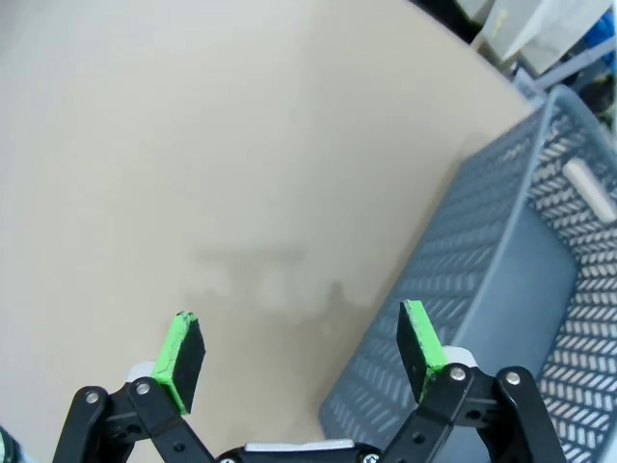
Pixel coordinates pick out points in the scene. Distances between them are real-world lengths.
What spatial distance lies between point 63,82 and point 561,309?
55.5cm

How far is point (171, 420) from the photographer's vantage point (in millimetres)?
83

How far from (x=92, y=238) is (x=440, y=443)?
0.27 meters

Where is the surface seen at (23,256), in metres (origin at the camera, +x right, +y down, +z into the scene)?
(-0.238, 0.013, 0.226)

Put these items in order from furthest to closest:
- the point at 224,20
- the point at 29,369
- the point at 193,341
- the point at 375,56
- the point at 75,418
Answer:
the point at 375,56 → the point at 224,20 → the point at 29,369 → the point at 193,341 → the point at 75,418

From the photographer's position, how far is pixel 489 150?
255 mm

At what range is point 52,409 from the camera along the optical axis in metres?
0.22

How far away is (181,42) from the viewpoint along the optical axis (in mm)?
267

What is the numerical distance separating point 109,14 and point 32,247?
23.0 centimetres

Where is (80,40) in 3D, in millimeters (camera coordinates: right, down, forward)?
(-218, -191, 249)

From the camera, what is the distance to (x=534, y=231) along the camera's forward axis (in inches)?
12.55

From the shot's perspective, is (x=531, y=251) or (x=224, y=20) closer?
(x=224, y=20)

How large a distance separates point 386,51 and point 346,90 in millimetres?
66

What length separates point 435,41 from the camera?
0.32 metres

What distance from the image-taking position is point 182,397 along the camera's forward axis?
107 millimetres

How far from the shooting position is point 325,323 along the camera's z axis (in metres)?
0.27

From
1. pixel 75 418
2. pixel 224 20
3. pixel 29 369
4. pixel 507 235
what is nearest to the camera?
pixel 75 418

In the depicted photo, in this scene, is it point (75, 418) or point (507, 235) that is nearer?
point (75, 418)

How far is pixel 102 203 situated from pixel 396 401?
9.83 inches

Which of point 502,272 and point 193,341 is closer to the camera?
point 193,341

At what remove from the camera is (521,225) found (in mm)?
317

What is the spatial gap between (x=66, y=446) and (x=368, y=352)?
0.21 meters

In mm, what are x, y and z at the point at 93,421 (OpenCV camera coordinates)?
(-61, 51, 78)
